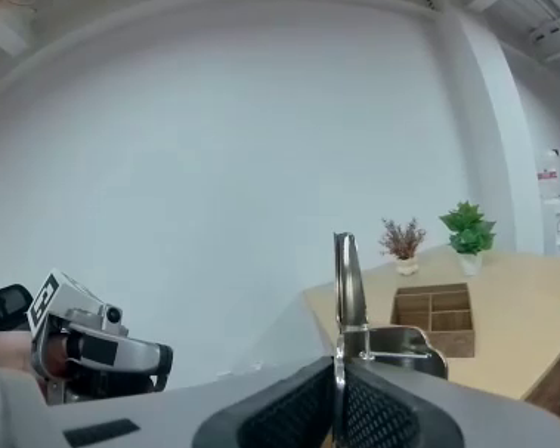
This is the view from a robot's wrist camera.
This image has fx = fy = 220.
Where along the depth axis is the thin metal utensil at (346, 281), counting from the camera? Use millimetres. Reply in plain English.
In camera coordinates, the thin metal utensil at (346, 281) has a depth of 116 mm.

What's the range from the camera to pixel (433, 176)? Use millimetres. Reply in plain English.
Pixel (433, 176) is at a depth of 1203 mm.

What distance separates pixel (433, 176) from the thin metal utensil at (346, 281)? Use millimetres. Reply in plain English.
The segment joining pixel (433, 176) and the thin metal utensil at (346, 281) has a length of 1475 mm.

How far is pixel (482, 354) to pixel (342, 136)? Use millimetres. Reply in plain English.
As the crow flies, pixel (482, 354) to pixel (342, 136) is 1162 mm.

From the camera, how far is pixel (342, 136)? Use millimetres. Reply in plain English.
From the look of it, pixel (342, 136) is 1166 mm from the camera.

